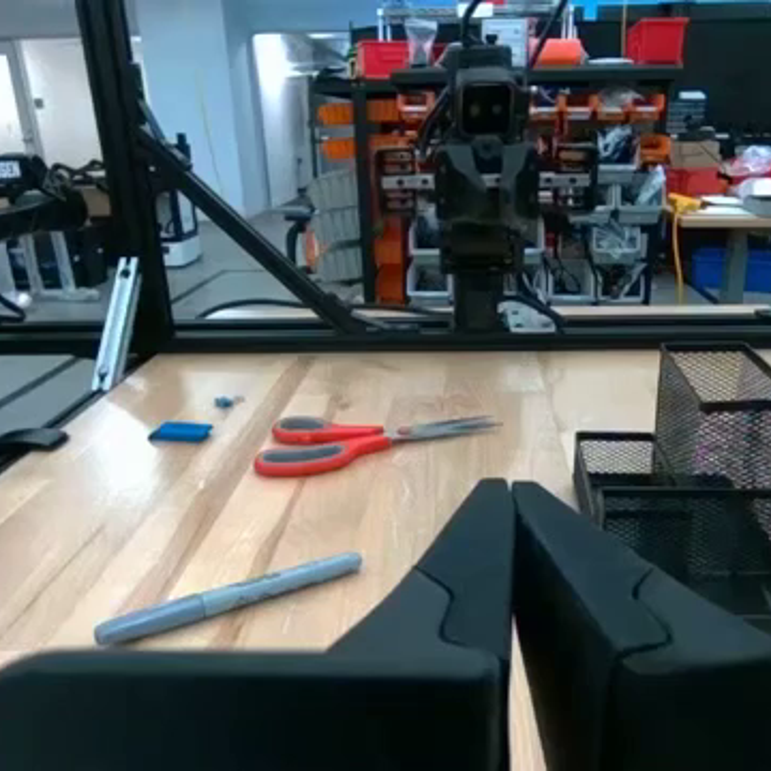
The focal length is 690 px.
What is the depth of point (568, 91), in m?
2.165
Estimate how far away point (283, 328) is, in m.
0.790
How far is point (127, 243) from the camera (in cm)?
71.2
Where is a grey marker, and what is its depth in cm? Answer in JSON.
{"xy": [189, 609], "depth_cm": 34.8}
